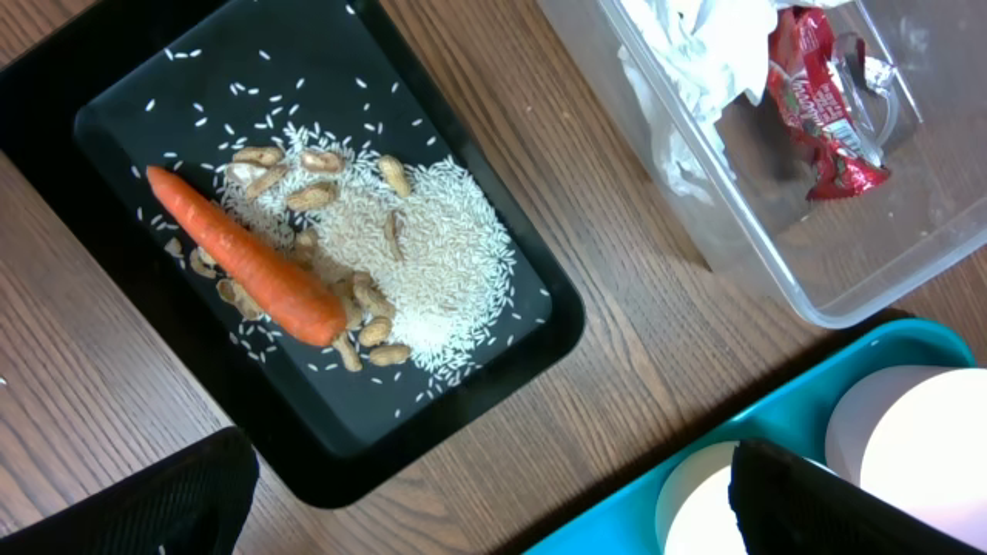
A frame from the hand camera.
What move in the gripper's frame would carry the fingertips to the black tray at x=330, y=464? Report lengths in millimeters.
99 to the left, 161 down, 150 forward
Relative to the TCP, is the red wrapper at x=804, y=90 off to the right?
Yep
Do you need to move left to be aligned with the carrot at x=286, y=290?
Yep
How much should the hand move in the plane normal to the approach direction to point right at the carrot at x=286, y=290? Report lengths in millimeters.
108 to the left, 47 down
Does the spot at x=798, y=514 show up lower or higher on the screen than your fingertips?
Lower
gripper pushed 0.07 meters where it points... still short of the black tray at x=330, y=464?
Yep
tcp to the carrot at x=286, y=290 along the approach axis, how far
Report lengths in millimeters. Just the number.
159
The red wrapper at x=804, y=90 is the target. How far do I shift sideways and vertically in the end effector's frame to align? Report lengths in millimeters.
159 to the right, 47 up
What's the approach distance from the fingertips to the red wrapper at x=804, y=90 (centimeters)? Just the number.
20.2
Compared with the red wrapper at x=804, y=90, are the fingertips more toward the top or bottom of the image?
Bottom
